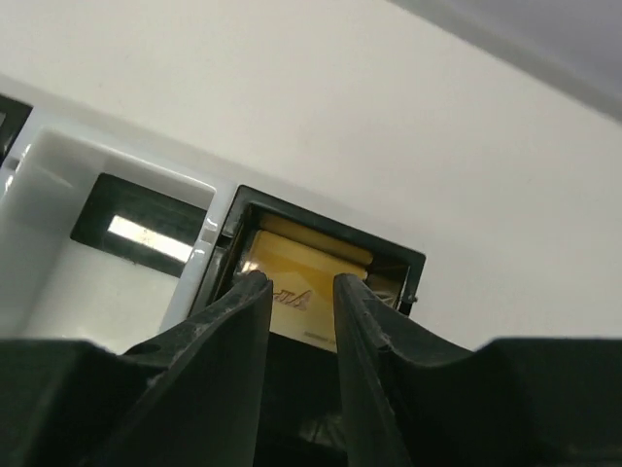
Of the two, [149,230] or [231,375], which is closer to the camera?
[231,375]

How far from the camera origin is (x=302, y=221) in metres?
0.219

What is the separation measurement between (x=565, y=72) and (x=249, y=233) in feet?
1.113

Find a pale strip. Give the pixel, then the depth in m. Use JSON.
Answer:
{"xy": [147, 231], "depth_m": 0.274}

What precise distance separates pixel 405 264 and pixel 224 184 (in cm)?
11.6

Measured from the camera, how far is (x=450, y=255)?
319mm

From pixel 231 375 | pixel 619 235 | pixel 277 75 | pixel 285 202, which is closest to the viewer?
pixel 231 375

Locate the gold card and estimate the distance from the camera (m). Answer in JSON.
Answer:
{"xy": [309, 255], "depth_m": 0.286}

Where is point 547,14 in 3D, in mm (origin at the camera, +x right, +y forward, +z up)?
(211, 332, 198)

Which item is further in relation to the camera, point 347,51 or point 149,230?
point 347,51

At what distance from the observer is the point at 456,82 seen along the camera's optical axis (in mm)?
338

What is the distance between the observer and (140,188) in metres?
0.273

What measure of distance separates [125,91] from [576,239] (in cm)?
40.6

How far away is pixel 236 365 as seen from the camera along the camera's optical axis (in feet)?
0.255

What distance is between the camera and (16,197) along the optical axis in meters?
0.205

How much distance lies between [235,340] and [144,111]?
0.871ft

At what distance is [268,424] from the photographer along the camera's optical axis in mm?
270

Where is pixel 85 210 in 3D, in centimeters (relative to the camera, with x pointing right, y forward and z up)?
(-16.3, 26.9, 1.8)

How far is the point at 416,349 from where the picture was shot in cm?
7.1
